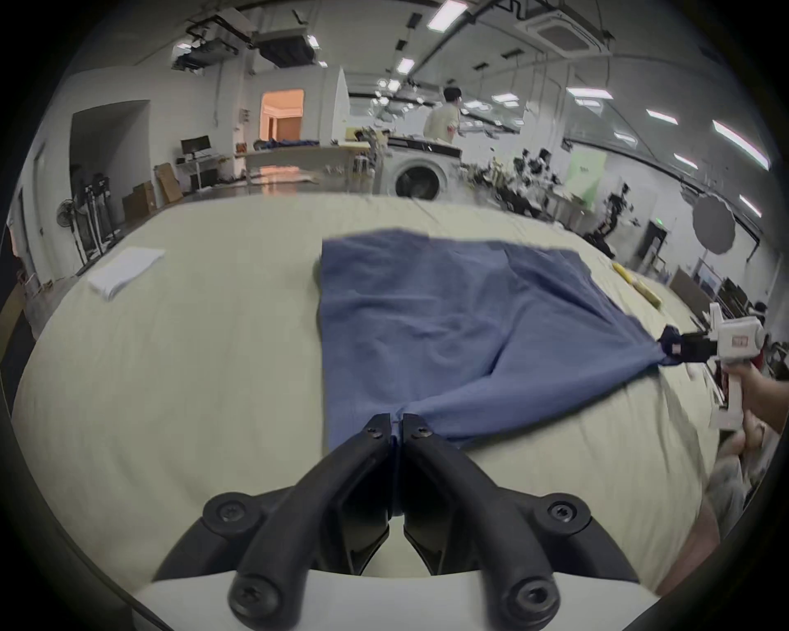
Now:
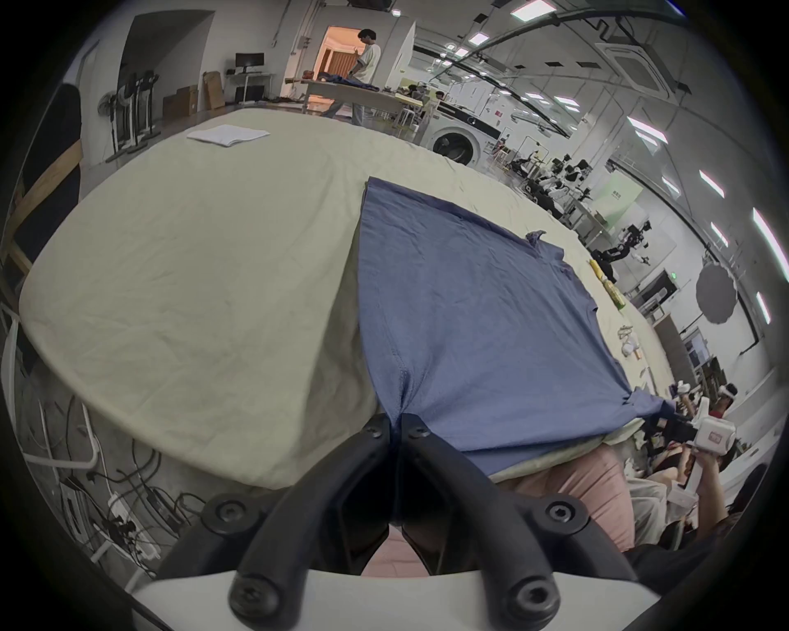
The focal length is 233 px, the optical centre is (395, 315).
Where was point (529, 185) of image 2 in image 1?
[498, 193]
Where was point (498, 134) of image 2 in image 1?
[458, 152]
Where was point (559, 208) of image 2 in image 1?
[535, 205]
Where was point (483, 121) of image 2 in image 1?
[439, 143]
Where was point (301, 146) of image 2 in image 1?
[200, 262]
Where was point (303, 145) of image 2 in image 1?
[203, 260]
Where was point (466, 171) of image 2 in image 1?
[445, 210]
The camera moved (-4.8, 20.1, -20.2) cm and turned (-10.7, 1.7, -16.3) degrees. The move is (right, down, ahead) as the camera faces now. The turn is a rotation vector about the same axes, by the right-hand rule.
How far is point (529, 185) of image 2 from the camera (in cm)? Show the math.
In image 1: (498, 193)
Lens distortion: too large to triangulate
Estimated depth ≈ 468.1 cm
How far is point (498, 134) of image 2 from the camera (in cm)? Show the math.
In image 1: (458, 152)
Lens distortion: too large to triangulate
Estimated depth ≈ 143.7 cm
